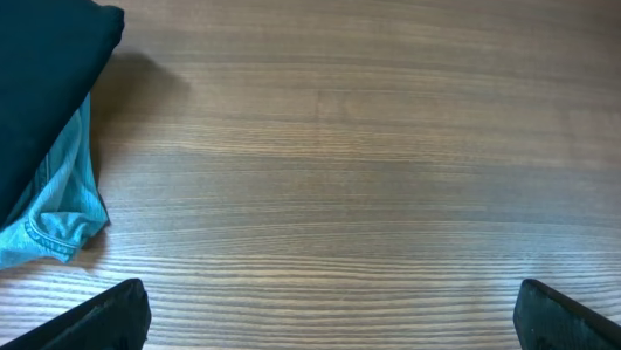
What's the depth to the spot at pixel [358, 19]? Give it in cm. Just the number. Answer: 57.2
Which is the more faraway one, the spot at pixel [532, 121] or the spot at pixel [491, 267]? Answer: spot at pixel [532, 121]
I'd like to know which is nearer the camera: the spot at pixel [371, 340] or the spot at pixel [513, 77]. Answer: spot at pixel [371, 340]
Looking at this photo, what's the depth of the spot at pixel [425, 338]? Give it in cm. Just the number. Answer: 39.3
